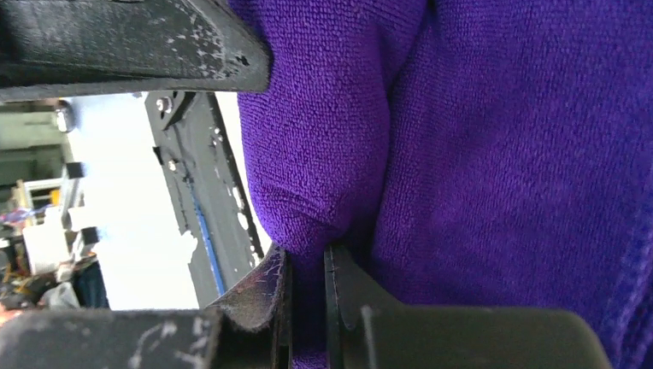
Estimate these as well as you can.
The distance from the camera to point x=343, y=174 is 11 centimeters.
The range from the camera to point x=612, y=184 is 9 centimeters.
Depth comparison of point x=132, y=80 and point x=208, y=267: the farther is point x=208, y=267.
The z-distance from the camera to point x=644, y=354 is 9 centimeters.
